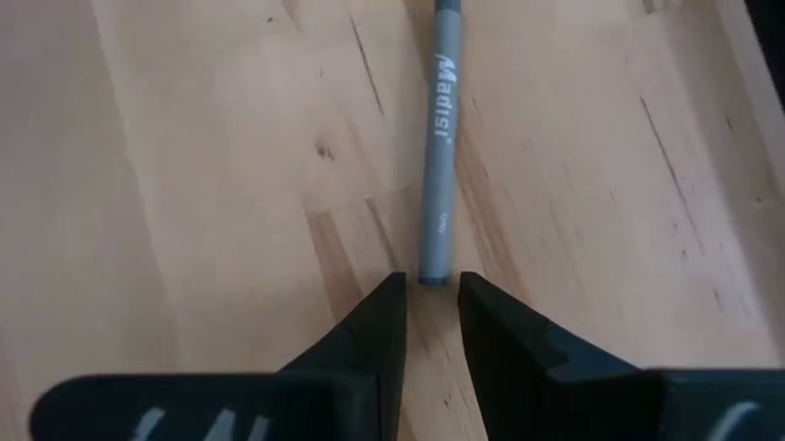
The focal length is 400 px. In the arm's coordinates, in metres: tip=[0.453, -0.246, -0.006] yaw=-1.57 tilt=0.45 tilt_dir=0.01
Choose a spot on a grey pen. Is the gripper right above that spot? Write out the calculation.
Grey pen: at (438, 134)
Where the gripper would land: (439, 288)
Offset right in the image ≈ -0.001 m
Offset up in the image ≈ 0.041 m
Image right, in the arm's axes = (cos(yaw), sin(yaw)) = (cos(-1.57), sin(-1.57)) = (0.001, -1.000)
Image up, in the arm's axes = (-sin(yaw), cos(yaw)) = (1.000, 0.001)
Move = offset right × image right + offset up × image up = -0.001 × (0.001, -1.000) + 0.041 × (1.000, 0.001) = (0.041, 0.001) m
Goal = tip + move = (0.453, -0.246) + (0.041, 0.001) = (0.494, -0.245) m
Distance to move = √(0.041² + 0.001²) = 0.041 m
Lined up (within 0.02 m)? 0.041 ≥ 0.02, so no
